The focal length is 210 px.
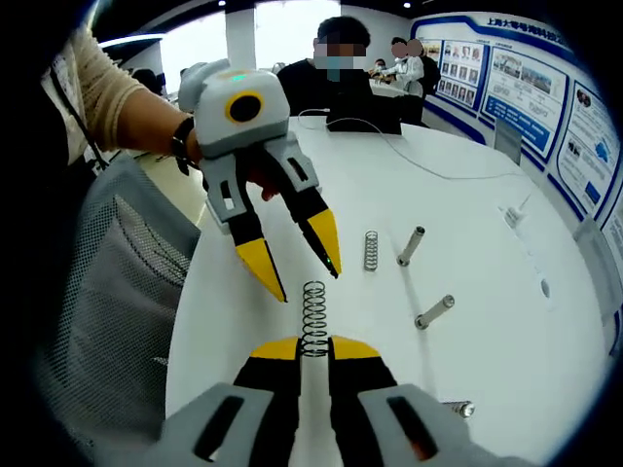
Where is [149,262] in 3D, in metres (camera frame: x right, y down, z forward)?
(-0.243, 0.031, 0.227)

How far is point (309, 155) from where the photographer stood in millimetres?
407

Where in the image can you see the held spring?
[313, 315]

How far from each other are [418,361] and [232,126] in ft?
0.854

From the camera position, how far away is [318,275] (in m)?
0.223

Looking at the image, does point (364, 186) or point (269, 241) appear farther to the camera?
point (364, 186)

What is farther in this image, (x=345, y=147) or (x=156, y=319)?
(x=345, y=147)

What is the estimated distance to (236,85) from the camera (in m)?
0.097

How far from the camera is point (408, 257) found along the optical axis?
8.73 inches

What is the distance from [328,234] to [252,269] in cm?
5.8

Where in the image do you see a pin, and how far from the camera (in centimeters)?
(411,246), 20.8 centimeters

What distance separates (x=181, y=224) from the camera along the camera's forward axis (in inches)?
9.35

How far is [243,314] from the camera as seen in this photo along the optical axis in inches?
7.54

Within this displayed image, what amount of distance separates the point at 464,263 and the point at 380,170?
9.23 inches

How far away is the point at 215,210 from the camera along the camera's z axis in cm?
13.5

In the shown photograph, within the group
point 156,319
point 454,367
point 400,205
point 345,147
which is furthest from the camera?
point 345,147

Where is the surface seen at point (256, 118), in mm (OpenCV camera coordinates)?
(-43, -90, 127)

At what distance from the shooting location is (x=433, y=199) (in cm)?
32.0

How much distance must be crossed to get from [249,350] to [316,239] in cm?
12.4
